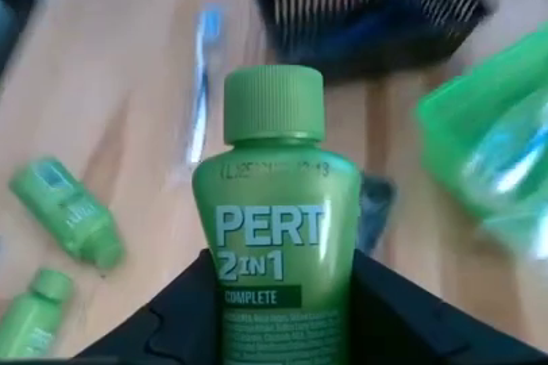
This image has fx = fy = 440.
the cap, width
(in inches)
0.8 inches
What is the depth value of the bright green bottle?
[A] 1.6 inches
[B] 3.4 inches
[B] 3.4 inches
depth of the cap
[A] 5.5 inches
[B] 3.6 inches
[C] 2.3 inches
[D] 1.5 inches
[B] 3.6 inches
